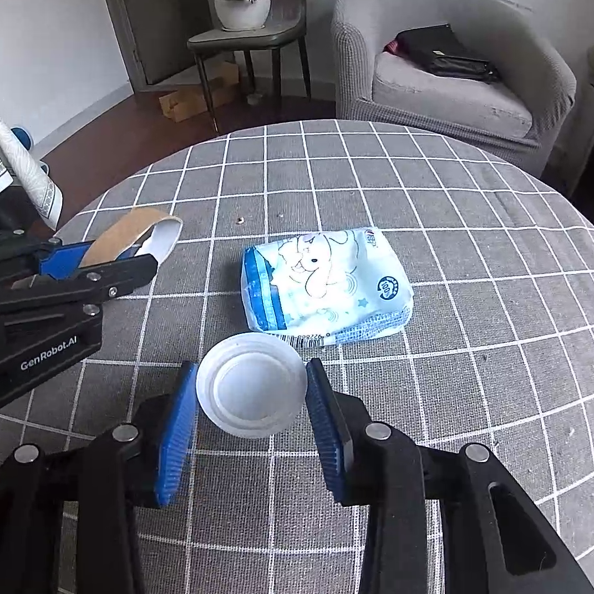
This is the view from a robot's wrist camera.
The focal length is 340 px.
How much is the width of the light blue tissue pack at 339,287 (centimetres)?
7.6 centimetres.
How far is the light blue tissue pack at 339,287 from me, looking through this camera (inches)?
6.1 inches.
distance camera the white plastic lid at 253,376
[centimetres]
12.1 centimetres.
